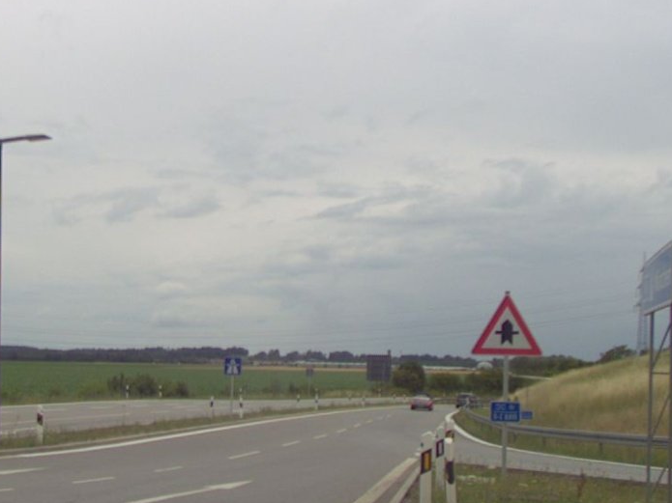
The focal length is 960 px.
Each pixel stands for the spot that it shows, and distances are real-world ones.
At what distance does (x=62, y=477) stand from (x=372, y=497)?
17.9 ft

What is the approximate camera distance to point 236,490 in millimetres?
14902

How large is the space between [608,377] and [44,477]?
67.0 meters

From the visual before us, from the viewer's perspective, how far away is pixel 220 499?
13.3 meters

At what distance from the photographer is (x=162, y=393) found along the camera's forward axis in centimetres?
7773

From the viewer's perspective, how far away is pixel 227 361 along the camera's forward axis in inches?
1769

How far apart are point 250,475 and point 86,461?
3.90 meters

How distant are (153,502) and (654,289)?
24.7ft

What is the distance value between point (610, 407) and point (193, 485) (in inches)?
1510

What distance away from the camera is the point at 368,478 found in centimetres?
1836

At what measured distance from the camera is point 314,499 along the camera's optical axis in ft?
45.1

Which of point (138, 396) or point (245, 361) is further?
point (138, 396)

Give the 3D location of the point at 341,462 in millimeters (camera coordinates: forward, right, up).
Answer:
(22887, 107, -4879)

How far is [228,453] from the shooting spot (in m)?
24.4

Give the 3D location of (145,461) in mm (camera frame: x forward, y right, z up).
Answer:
(20440, -4153, -4456)

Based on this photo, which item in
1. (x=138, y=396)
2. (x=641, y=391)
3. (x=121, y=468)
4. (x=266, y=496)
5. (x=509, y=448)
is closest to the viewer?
(x=266, y=496)

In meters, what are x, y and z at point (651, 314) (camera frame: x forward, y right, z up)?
(15.01, 4.44, -0.93)

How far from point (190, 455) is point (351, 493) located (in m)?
9.33

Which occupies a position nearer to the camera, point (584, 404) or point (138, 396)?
point (584, 404)

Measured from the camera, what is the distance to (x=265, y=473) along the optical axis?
18869 millimetres

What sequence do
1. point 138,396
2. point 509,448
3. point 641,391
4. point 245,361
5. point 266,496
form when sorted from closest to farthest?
point 266,496 < point 509,448 < point 245,361 < point 641,391 < point 138,396

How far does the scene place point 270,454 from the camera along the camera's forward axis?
25135mm
